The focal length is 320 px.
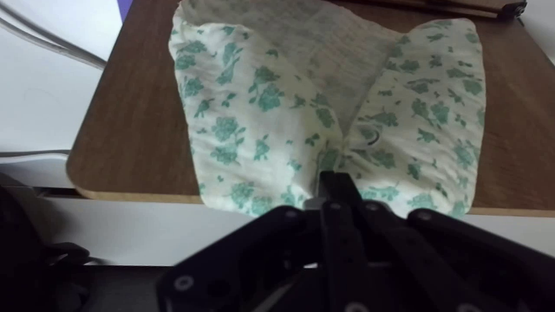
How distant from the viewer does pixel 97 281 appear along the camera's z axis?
0.539 metres

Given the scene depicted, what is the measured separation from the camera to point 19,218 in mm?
445

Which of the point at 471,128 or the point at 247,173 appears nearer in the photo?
the point at 247,173

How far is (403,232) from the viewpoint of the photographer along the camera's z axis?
4.08 inches

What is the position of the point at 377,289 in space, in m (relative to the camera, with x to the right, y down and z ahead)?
(0.024, 0.032, 0.078)

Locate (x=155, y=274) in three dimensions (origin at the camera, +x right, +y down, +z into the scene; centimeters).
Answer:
(-21.9, 20.8, 56.5)

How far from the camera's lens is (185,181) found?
0.584 ft

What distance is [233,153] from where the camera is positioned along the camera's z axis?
0.174 meters

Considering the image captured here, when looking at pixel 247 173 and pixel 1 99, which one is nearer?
pixel 247 173

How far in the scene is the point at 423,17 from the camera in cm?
32.3

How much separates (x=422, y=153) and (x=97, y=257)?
22.28 inches

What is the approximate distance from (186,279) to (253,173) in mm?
88

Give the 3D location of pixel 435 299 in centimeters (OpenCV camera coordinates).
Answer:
(3.7, 3.3, 7.4)

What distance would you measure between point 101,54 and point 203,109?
260 mm

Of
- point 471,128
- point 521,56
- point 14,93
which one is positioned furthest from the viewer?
point 14,93

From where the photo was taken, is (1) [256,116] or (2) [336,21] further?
(2) [336,21]

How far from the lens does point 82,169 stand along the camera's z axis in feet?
0.567

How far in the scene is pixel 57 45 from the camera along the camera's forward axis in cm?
35.5

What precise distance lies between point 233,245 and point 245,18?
212mm

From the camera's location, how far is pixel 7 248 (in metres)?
0.419

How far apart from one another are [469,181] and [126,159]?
7.70 inches

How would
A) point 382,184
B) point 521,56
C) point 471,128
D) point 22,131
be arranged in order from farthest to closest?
point 22,131 > point 521,56 > point 471,128 > point 382,184

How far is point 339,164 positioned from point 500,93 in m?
0.191
